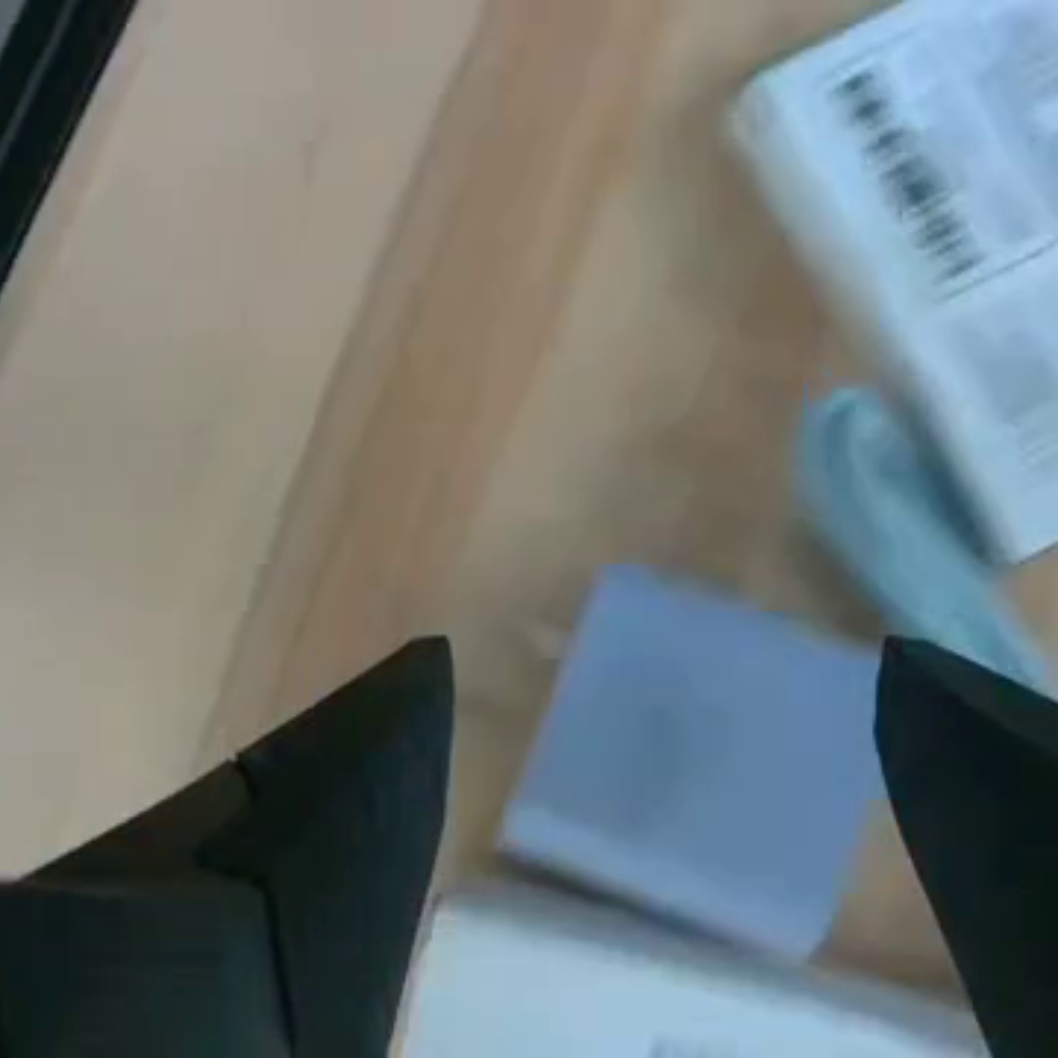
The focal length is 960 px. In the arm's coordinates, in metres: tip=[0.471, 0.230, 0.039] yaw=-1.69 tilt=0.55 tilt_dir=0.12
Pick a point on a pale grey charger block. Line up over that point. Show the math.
Pale grey charger block: at (692, 756)
Going straight down, the gripper lands at: (689, 694)
Gap right in the image ≈ 0.000 m
Gap up in the image ≈ -0.008 m
Image right, in the arm's axes = (cos(yaw), sin(yaw)) = (cos(-1.69), sin(-1.69)) = (-0.119, -0.993)
Image up, in the arm's axes = (-sin(yaw), cos(yaw)) = (0.993, -0.119)
Move = gap right · image right + gap up · image up = 0.000 · (-0.119, -0.993) + (-0.008) · (0.993, -0.119) = (-0.008, 0.001) m
Target = tip + move = (0.471, 0.230) + (-0.008, 0.001) = (0.463, 0.231) m
Distance to move = √((-0.008)² + 0.001²) = 0.008 m
Lined up to begin with (within 0.02 m)? 0.008 < 0.02, so yes
